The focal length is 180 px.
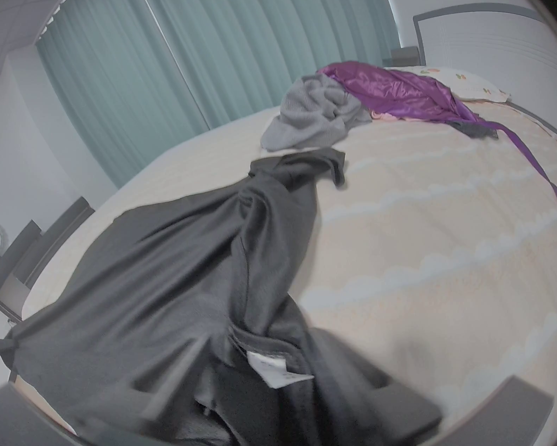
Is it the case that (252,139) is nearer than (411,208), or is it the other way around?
(411,208)

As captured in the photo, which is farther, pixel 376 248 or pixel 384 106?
pixel 384 106

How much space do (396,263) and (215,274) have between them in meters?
0.137

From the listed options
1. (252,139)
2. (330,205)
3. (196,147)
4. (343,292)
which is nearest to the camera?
(343,292)

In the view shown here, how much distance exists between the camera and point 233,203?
8.32 inches

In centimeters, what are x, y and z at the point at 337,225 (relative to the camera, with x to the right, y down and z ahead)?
(5.1, 0.2, 15.6)

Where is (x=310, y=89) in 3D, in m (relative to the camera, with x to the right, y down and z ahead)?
(0.064, -0.243, 0.296)

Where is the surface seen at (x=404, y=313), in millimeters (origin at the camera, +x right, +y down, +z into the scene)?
(75, 50, 88)

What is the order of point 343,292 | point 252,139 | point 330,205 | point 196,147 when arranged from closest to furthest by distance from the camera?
point 343,292, point 330,205, point 252,139, point 196,147

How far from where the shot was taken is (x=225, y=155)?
43.7 cm

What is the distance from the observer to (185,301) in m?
0.125

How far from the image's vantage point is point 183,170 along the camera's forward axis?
0.473 meters

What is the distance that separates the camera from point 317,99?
0.932ft

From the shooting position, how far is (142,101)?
1239 mm

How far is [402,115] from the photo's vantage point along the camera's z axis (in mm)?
323

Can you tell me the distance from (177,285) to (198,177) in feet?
0.969

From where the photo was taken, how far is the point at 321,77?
0.308 metres

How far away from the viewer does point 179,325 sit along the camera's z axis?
4.32 inches

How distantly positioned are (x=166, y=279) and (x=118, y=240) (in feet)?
0.725

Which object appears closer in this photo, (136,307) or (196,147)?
(136,307)

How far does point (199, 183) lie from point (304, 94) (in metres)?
0.259

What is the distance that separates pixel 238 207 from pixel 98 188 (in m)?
2.646

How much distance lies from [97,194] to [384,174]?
9.058 ft
